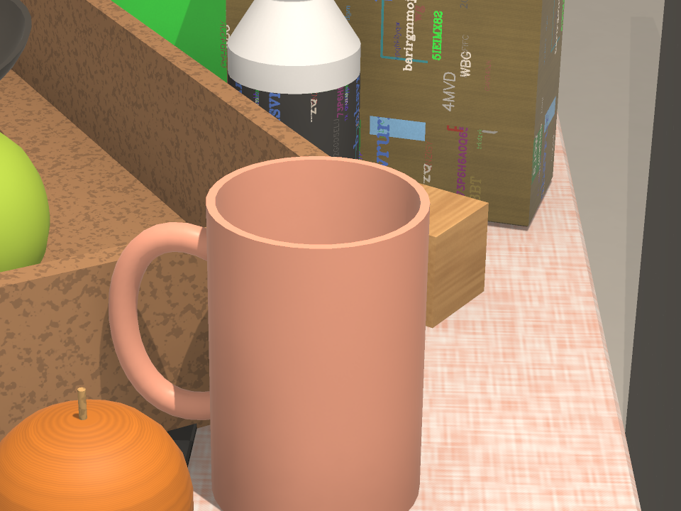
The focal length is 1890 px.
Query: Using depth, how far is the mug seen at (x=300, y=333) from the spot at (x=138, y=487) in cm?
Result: About 7.1 centimeters.
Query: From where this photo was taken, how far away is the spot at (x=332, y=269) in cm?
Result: About 58.6 centimeters.
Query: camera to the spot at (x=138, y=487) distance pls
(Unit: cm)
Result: About 56.9 centimeters.
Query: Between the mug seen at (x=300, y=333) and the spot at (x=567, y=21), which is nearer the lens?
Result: The mug seen at (x=300, y=333).
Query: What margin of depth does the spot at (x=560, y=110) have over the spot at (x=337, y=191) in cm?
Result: About 248.8 centimeters.
